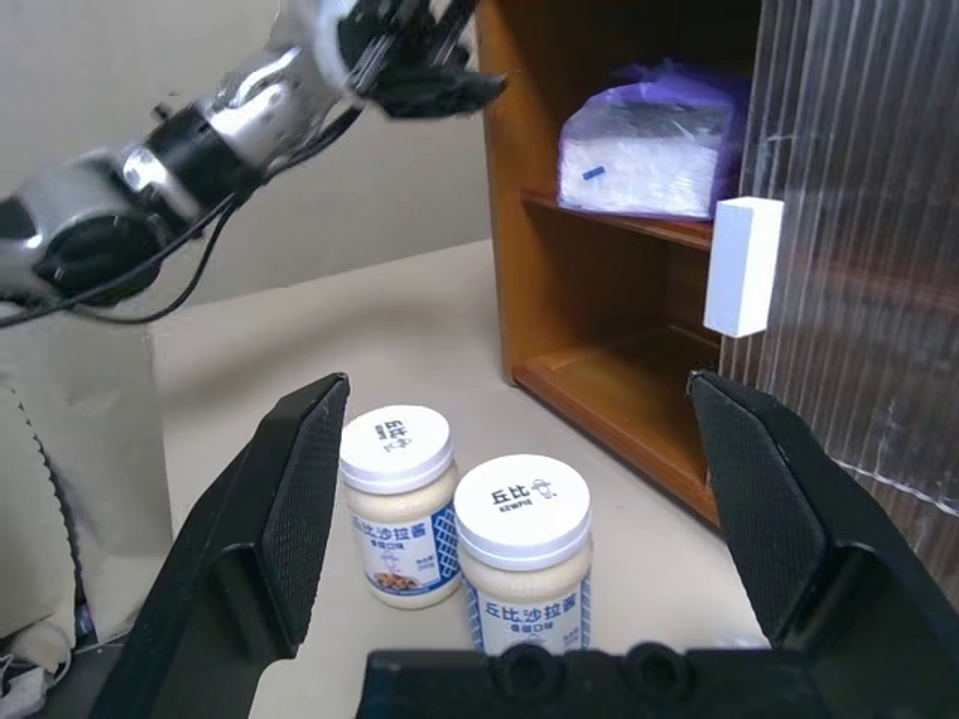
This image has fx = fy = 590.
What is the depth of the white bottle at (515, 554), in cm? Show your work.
Real size ≈ 5.2 cm
Opposite edges: (460, 556), (591, 552)
Apparent size = √((591 - 460)² + (556 - 552)²) = 131 px
Distance from the camera = focal length × real size / apparent size = 590 × 5.2 / 131 = 23.4 cm
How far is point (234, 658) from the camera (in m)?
0.07
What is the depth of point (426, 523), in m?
0.28
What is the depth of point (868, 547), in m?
0.07
